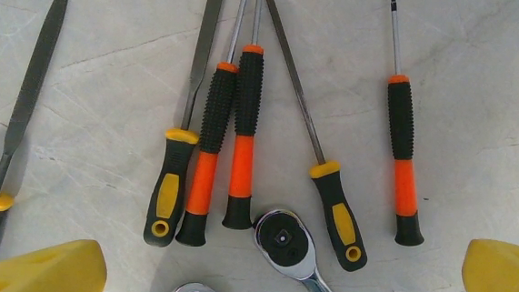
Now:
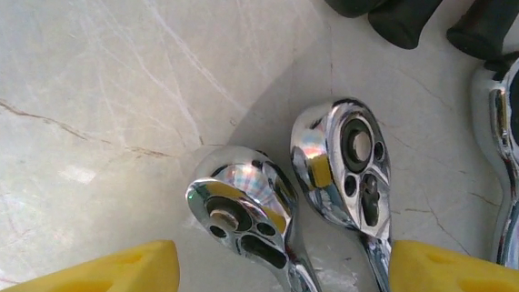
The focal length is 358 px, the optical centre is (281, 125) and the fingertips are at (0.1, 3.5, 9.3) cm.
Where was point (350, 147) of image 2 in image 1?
out of view
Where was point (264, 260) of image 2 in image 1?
out of view
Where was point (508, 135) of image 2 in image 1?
[274, 264]
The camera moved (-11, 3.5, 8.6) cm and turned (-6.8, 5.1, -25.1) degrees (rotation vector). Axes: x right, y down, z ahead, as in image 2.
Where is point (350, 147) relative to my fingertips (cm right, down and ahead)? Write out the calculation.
Same point in image 1: out of view, so can't triangulate
Depth by eye ≈ 9.2 cm
Right of the camera = (x - centre x) * depth / focal length = (350 - 281) * 9.2 / 358 = 1.8 cm
Down from the camera = (y - centre y) * depth / focal length = (147 - 125) * 9.2 / 358 = 0.6 cm
Offset = (right, down, depth) - fingertips = (1.8, 0.6, 9.2) - (0.1, 3.5, 9.3) = (1.7, -2.9, -0.1) cm
Would closing now pinch that exact spot? no
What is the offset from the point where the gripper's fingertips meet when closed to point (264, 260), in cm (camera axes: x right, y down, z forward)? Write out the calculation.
Same point in image 1: out of view, so can't triangulate
Depth by eye ≈ 10.0 cm
Right of the camera = (x - centre x) * depth / focal length = (264 - 281) * 10.0 / 358 = -0.5 cm
Down from the camera = (y - centre y) * depth / focal length = (260 - 125) * 10.0 / 358 = 3.8 cm
Offset = (right, down, depth) - fingertips = (-0.5, 3.8, 10.0) - (0.1, 3.5, 9.3) = (-0.6, 0.3, 0.7) cm
Would closing now pinch that exact spot? maybe
